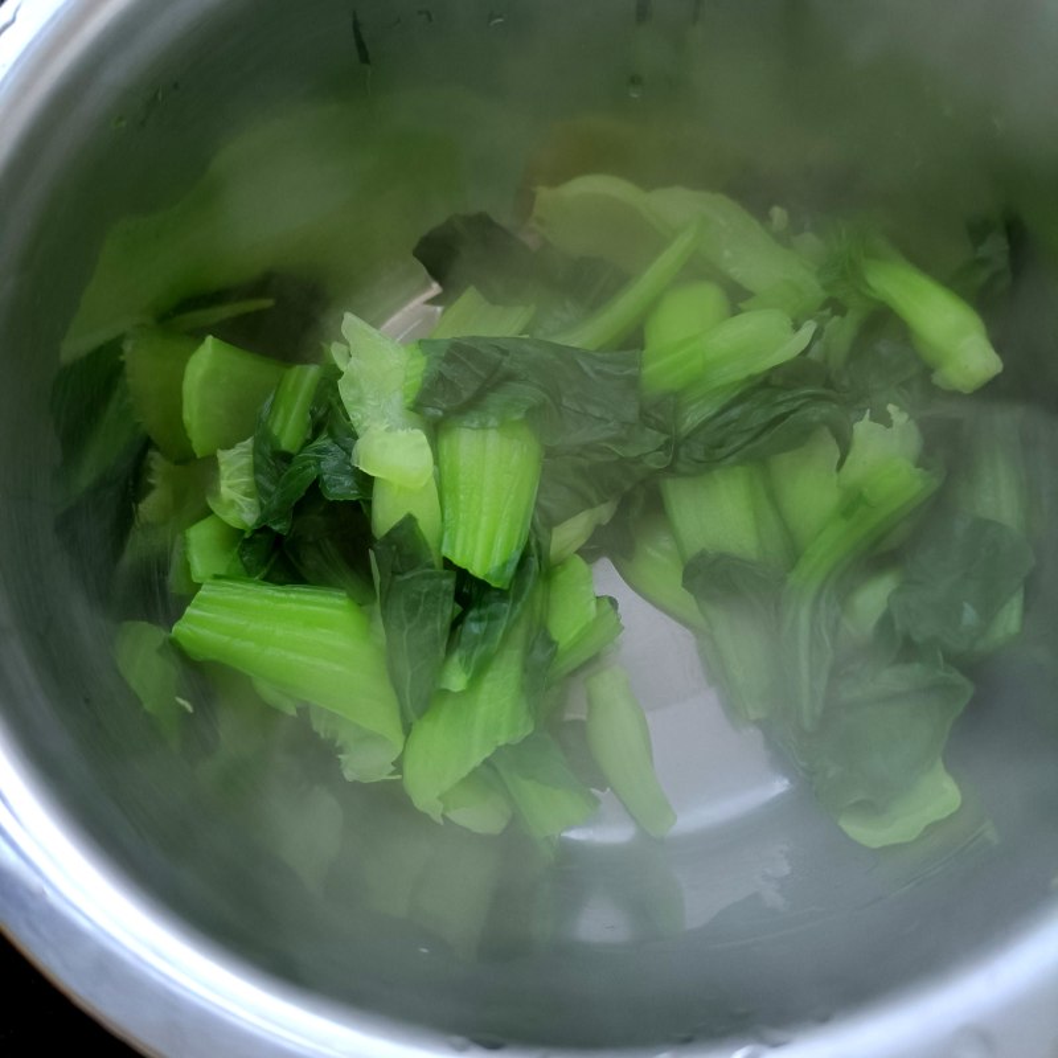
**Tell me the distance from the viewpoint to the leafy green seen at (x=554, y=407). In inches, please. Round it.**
11in.

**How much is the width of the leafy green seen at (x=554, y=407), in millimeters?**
32mm.

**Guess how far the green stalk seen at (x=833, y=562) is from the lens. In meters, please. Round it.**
0.29m.

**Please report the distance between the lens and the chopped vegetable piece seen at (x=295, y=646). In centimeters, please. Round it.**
27cm.

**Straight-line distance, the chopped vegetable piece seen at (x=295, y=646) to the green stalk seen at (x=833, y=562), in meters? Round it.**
0.10m.

